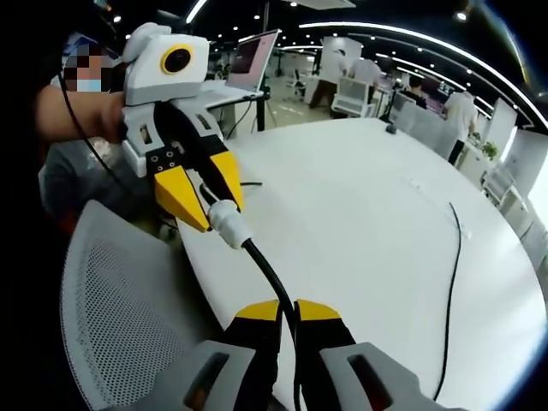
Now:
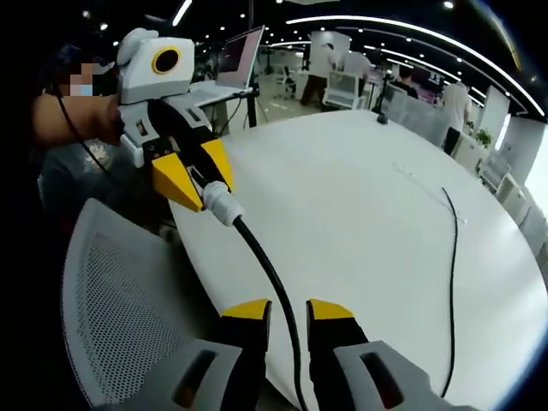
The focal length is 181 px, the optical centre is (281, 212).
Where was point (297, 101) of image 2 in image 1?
[306, 105]
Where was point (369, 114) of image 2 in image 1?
[378, 123]
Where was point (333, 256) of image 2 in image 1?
[337, 270]
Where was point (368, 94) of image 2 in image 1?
[377, 102]
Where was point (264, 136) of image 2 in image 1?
[273, 142]
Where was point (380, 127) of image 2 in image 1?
[389, 137]
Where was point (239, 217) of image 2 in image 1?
[247, 240]
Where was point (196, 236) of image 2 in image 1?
[199, 242]
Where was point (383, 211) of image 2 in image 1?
[388, 225]
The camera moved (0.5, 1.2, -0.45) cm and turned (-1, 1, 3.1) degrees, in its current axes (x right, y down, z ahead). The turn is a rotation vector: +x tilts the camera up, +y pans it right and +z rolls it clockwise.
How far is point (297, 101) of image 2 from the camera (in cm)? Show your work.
Same point in image 1: (306, 105)
Lens distortion: too large to triangulate
Depth by eye ≈ 370.3 cm
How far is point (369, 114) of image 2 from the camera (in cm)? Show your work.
Same point in image 1: (378, 123)
Lens distortion: too large to triangulate
Depth by eye ≈ 91.2 cm
